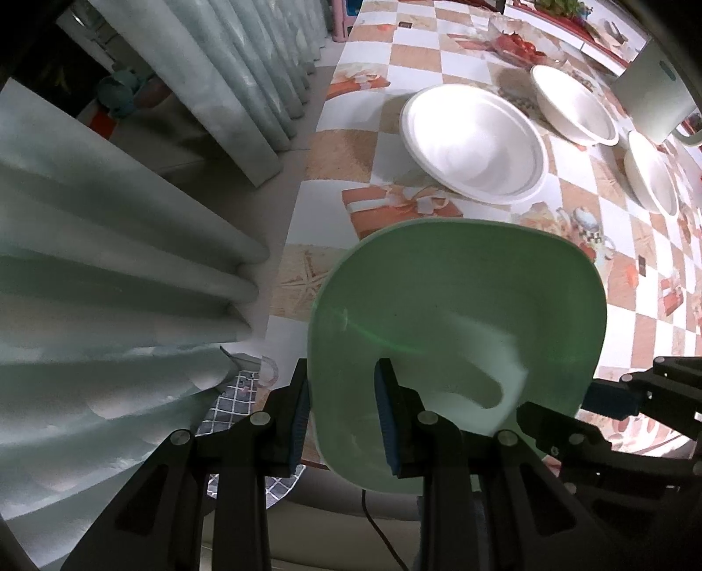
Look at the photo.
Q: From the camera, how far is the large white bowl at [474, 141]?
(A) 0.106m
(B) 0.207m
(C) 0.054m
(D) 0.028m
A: (B) 0.207m
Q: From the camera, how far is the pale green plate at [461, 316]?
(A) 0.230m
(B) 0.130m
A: (B) 0.130m
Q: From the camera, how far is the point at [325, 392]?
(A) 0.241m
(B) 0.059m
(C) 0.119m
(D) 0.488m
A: (C) 0.119m
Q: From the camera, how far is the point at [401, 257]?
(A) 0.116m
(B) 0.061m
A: (A) 0.116m
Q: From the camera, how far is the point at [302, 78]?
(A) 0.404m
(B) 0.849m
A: (B) 0.849m
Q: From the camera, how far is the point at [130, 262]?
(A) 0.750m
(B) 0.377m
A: (B) 0.377m
